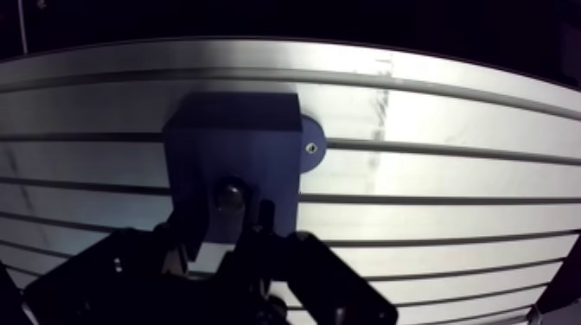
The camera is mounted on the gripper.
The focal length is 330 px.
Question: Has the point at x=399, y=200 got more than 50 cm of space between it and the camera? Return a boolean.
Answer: false

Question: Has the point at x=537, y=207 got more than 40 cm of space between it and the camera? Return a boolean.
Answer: false

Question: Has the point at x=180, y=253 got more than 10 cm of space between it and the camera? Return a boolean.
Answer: true

